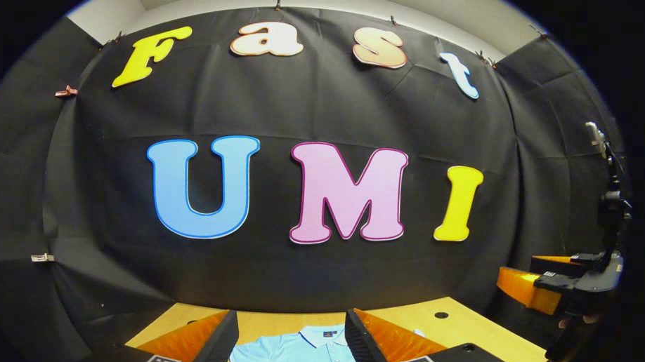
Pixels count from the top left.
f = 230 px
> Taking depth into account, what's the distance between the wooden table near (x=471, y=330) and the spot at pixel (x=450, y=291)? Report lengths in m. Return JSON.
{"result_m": 0.259}
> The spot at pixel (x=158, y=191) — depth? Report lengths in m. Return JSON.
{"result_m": 0.527}
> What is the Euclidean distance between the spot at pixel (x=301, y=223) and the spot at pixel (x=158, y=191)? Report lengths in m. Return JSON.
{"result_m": 0.429}
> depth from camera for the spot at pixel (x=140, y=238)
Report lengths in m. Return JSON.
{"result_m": 0.513}
